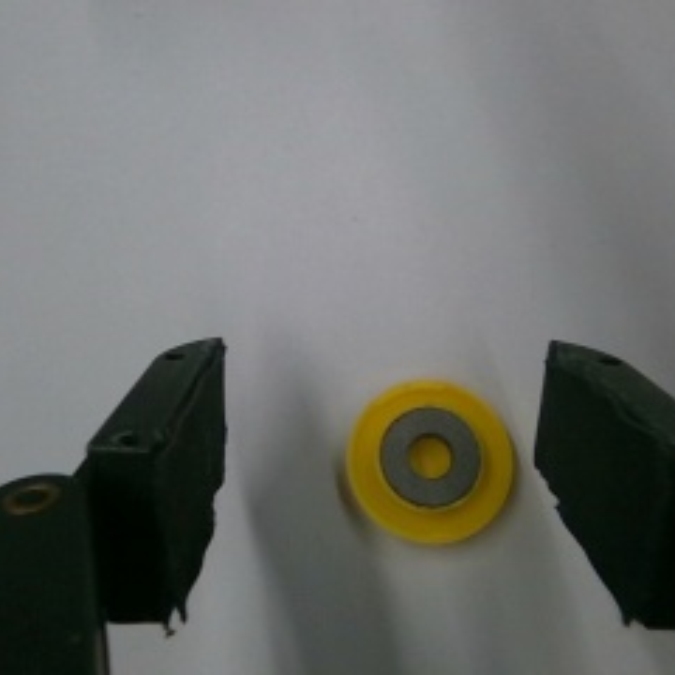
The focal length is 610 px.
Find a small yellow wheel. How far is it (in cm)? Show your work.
Position in the image: (428, 442)
Edge pixels: (371, 404), (489, 521)
Size in the image = sqrt((489 - 371)**2 + (521 - 404)**2) = 166 px
Actual size ~ 2.9 cm
Depth = focal length * actual size / size in the image = 610 * 2.9 / 166 = 10.7 cm
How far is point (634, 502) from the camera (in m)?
0.070
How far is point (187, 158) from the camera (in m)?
0.143
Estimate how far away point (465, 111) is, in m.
0.142
